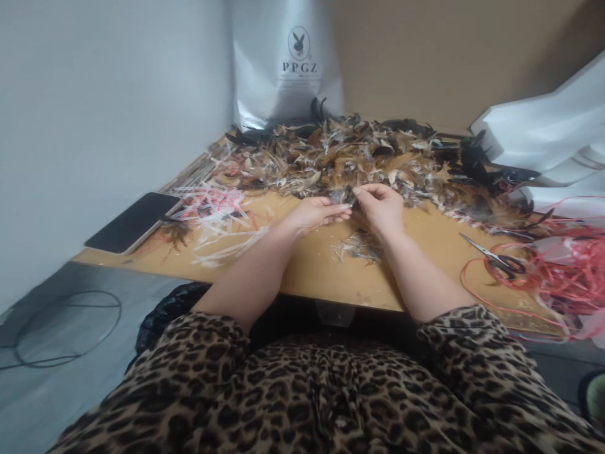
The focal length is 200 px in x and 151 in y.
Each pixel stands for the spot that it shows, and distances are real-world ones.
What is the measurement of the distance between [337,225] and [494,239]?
0.345m

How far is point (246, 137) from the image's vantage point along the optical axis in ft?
1.687

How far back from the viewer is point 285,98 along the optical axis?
0.481 metres

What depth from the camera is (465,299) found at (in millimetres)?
245

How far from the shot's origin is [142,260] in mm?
365

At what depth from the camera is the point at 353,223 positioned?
412 mm

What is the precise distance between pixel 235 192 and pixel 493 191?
2.016 ft

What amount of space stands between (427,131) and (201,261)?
0.794m

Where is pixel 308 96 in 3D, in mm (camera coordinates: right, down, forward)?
(18, -428, 487)

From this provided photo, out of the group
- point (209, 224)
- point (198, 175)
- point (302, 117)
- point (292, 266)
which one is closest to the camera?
point (292, 266)

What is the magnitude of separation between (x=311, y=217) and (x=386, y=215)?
0.382ft

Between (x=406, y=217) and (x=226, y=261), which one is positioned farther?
(x=406, y=217)

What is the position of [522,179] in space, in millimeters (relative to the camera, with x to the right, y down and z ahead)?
(612, -176, 487)

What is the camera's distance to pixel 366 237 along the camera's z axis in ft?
1.242

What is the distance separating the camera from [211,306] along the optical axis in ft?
0.859

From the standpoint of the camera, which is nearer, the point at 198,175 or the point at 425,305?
the point at 425,305

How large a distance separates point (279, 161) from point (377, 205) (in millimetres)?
278

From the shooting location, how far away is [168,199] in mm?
418

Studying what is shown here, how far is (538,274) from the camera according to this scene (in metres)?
0.334

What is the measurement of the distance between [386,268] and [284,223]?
0.211 metres

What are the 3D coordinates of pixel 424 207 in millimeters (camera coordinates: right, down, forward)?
(283, -60, 429)

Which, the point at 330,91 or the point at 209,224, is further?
the point at 330,91

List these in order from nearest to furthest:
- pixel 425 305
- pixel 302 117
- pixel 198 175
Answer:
pixel 425 305
pixel 198 175
pixel 302 117
